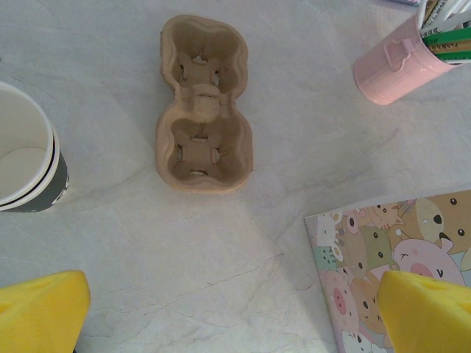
If I crop a thin strip at a time from the left side, which of the cardboard cup carrier or the lidless white-rimmed cup stays in the picture longer?
The cardboard cup carrier
Reading the image from its left edge, does the lidless white-rimmed cup come later than the cardboard cup carrier?
No
